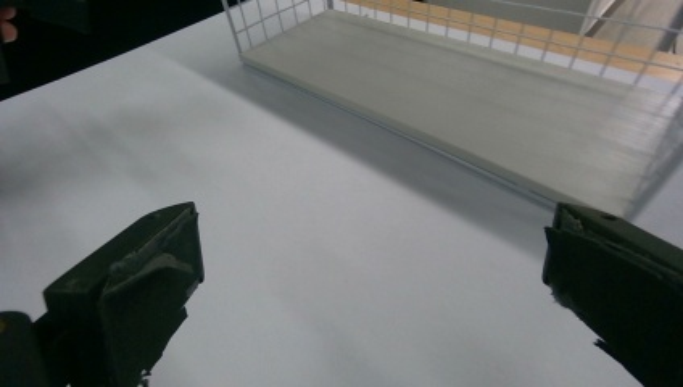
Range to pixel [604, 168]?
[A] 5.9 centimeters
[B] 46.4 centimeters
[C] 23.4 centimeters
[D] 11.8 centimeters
[C]

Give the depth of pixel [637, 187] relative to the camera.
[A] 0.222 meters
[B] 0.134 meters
[A]

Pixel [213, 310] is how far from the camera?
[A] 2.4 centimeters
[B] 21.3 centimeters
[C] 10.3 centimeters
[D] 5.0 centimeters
[B]

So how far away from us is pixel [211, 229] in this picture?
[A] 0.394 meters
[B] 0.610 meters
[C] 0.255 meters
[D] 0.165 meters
[C]

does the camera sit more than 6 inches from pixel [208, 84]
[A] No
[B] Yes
[B]

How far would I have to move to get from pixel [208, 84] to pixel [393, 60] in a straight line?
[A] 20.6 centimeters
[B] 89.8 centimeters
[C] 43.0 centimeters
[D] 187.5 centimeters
[A]

